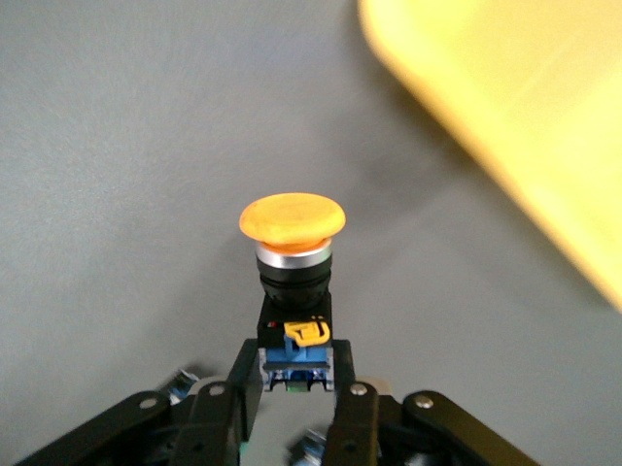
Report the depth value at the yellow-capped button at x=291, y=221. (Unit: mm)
Its depth is about 128 mm.
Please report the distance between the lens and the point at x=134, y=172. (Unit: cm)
The point at x=134, y=172 sits about 22.1 cm away.
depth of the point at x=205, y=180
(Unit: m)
Around 0.228 m.
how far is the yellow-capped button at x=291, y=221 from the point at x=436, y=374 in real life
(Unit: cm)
I'd say 26.7 cm.
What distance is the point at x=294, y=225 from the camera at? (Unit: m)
Somewhere near 0.125 m.
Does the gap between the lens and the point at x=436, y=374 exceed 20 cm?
Yes.
